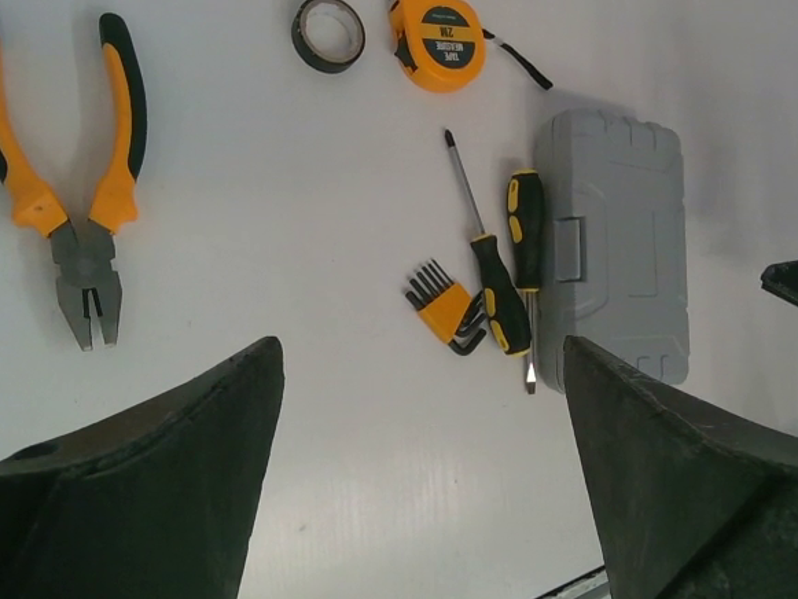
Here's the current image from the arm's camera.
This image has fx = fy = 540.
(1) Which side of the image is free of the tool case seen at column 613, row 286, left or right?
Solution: Left
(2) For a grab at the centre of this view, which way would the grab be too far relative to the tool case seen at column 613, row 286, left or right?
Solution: Left
